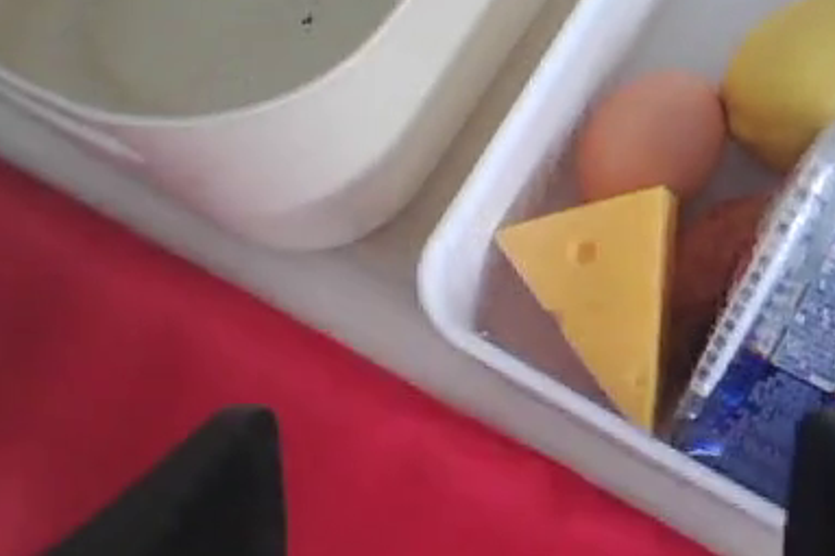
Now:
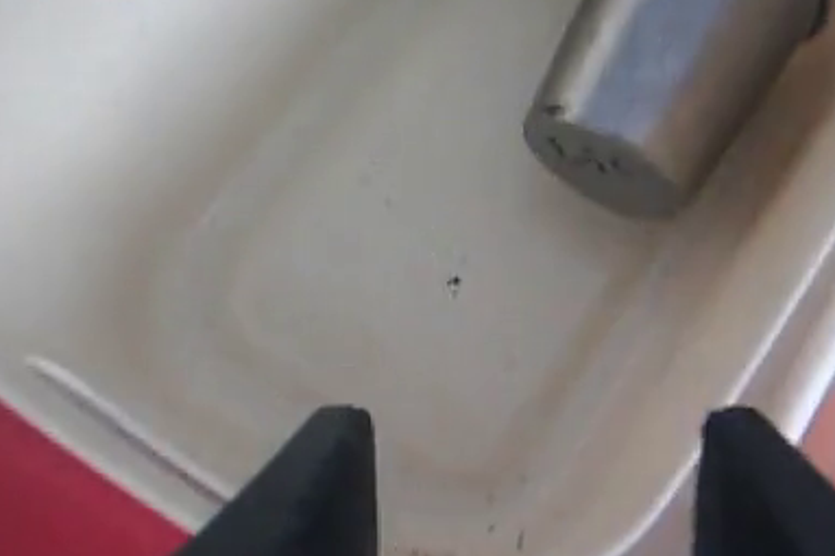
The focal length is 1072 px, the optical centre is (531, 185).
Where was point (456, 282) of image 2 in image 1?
[309, 21]
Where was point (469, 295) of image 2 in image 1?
[321, 31]
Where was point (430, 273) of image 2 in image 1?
[285, 15]
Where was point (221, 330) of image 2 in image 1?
[97, 73]
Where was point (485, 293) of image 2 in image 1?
[336, 30]
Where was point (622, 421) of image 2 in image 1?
[462, 131]
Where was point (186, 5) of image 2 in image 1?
out of view
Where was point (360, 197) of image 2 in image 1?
out of view
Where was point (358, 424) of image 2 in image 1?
on the gripper
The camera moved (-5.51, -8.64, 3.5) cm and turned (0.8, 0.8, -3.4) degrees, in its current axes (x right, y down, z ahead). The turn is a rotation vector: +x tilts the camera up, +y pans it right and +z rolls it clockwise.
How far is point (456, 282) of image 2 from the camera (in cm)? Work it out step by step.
In image 1: (309, 21)
Lens distortion: small
Corrected for the turn = (309, 21) rotated by (-0.8, -0.8, 3.4) degrees = (304, 23)
Disparity in y = 23 - 282 = -259 px
Pixels from centre = 23 - 185 = -162 px
Depth = (focal length · move down - pixels from centre · move ahead) / disparity = (1072 · (-8.64) - (-162) · 3.5) / (-259) = (-9262.08 - (-567)) / (-259) = -8695.08 / (-259) = 33.6 cm
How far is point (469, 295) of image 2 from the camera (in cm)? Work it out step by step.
In image 1: (321, 31)
Lens distortion: small
Corrected for the turn = (321, 31) rotated by (-0.8, -0.8, 3.4) degrees = (315, 33)
Disparity in y = 33 - 295 = -262 px
Pixels from centre = 33 - 185 = -152 px
Depth = (focal length · move down - pixels from centre · move ahead) / disparity = (1072 · (-8.64) - (-152) · 3.5) / (-262) = (-9262.08 - (-532)) / (-262) = -8730.08 / (-262) = 33.3 cm
